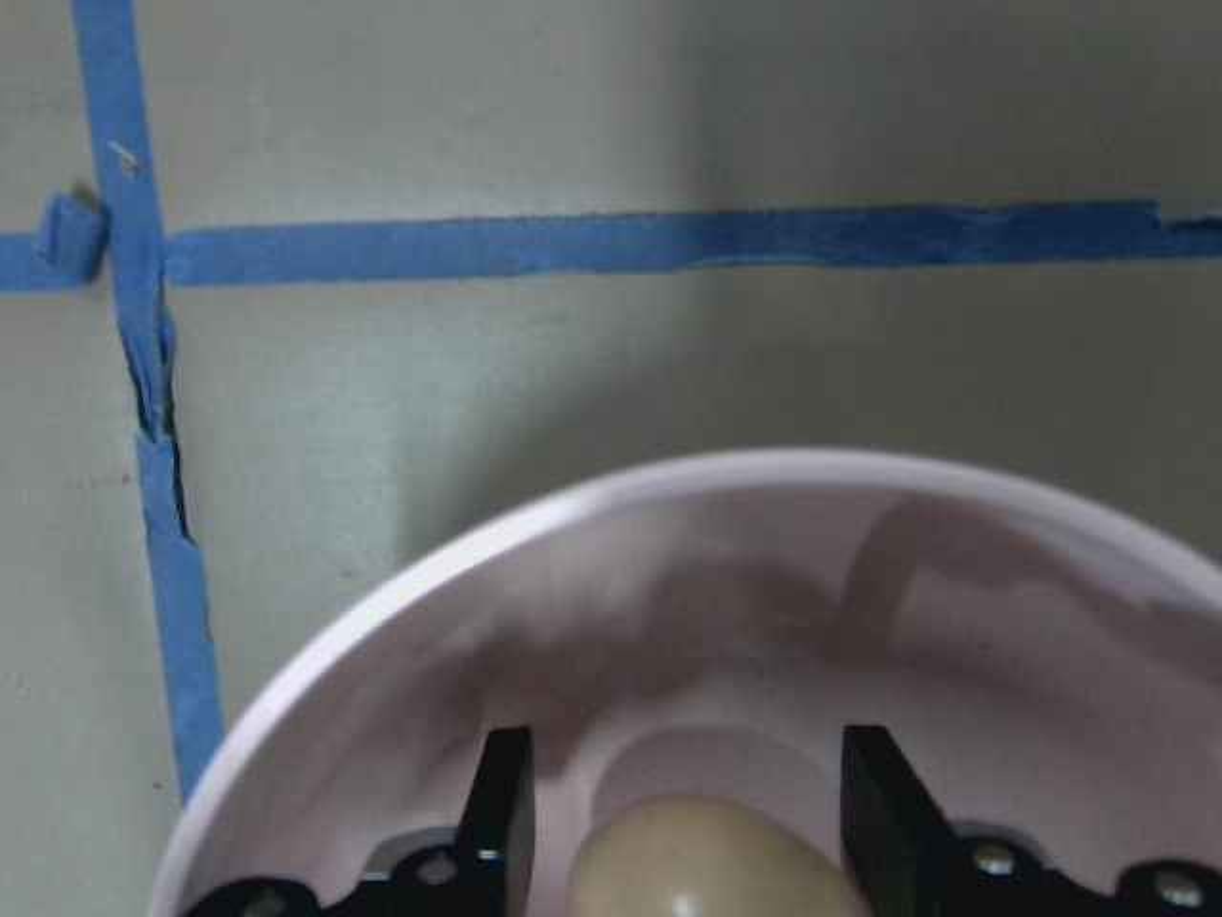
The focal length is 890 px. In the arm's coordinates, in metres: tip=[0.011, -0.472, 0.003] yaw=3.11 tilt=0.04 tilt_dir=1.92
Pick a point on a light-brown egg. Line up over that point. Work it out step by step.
Light-brown egg: pixel (707, 870)
Where the gripper would land: (684, 779)
Gap right in the image ≈ 0.002 m
Gap up in the image ≈ -0.009 m
Image right, in the arm's axes = (cos(yaw), sin(yaw)) = (cos(3.11), sin(3.11)) = (-1.000, 0.032)
Image up, in the arm's axes = (-sin(yaw), cos(yaw)) = (-0.032, -1.000)
Move = gap right · image right + gap up · image up = 0.002 · (-1.000, 0.032) + (-0.009) · (-0.032, -1.000) = (-0.002, 0.009) m
Goal = tip + move = (0.011, -0.472) + (-0.002, 0.009) = (0.009, -0.463) m
Distance to move = √((-0.002)² + 0.009²) = 0.009 m
Lined up before the move (within 0.02 m)? 0.009 < 0.02, so yes
